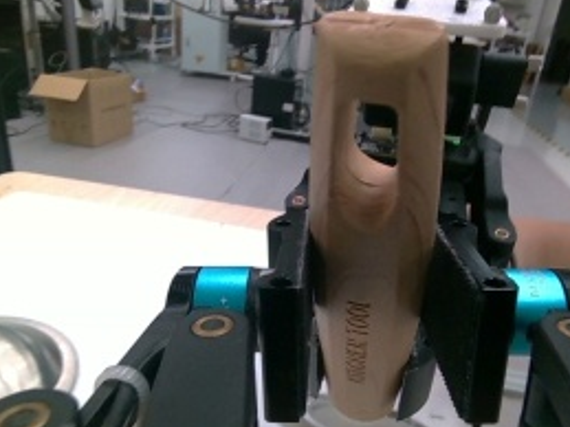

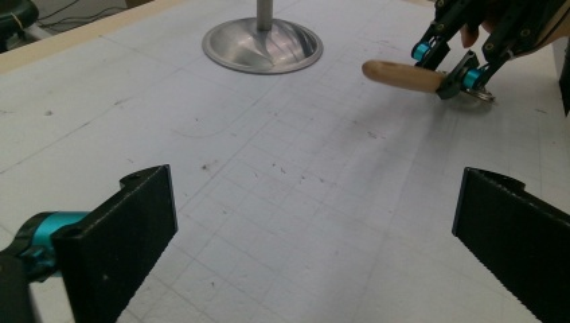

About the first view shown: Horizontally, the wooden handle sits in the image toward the right.
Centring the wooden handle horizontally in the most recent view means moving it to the left.
